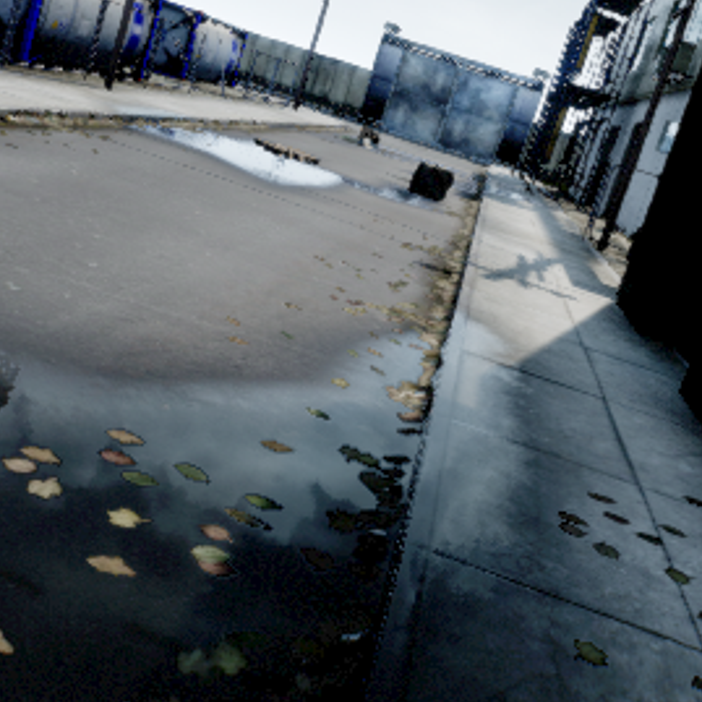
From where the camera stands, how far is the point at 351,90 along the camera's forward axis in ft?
184

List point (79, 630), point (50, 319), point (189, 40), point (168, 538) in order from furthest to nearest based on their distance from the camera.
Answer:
point (189, 40) > point (50, 319) > point (168, 538) > point (79, 630)

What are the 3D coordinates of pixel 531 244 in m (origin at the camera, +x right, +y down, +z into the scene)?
(3.78, -2.28, 17.05)

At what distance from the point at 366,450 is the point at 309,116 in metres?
35.8

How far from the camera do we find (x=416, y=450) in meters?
5.70

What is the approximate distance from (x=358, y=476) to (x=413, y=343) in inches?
125

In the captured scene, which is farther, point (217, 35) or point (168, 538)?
point (217, 35)

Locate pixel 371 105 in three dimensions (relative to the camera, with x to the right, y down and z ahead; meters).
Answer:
(1.55, -17.16, 56.09)

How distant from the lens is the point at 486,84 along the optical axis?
54451mm

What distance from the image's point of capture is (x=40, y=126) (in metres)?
13.5

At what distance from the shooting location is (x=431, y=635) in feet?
11.5

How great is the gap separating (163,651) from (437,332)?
5.73 meters

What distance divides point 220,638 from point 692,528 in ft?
10.7

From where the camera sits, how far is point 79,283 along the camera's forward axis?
6817mm

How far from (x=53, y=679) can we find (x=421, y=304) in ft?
23.6

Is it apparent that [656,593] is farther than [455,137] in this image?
No

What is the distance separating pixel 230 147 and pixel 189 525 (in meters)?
15.9

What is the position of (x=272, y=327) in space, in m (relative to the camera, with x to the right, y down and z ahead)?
(-0.65, -0.24, 7.25)

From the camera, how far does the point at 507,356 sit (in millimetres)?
7911

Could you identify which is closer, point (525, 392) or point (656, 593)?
point (656, 593)

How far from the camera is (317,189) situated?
54.3 ft

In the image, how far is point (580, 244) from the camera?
2024cm

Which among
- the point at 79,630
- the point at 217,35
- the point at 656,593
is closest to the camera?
the point at 79,630
